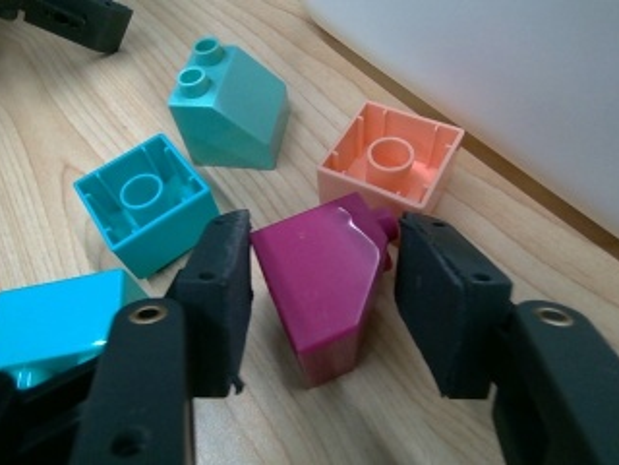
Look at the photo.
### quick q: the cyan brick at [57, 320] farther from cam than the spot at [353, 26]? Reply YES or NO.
NO

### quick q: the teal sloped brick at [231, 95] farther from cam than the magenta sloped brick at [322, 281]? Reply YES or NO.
YES

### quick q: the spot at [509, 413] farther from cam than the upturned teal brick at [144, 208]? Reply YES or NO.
NO

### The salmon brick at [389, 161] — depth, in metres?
0.127

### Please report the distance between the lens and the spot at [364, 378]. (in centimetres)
11.0

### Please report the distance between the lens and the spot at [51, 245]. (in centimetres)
14.1

